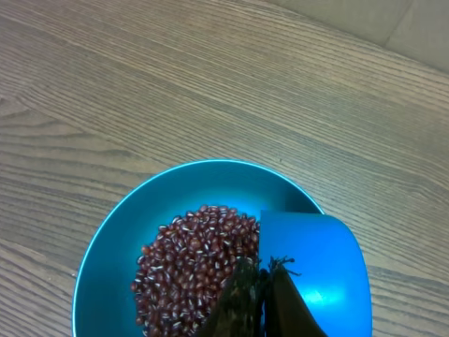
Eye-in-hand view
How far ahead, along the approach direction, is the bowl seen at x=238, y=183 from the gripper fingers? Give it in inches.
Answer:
~5.3 inches.
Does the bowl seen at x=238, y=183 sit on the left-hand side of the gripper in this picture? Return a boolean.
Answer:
True
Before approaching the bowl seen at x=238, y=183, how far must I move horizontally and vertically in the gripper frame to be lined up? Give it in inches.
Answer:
Left: 0.9 inches, down: 1.5 inches.
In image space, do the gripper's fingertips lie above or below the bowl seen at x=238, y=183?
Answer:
Below.
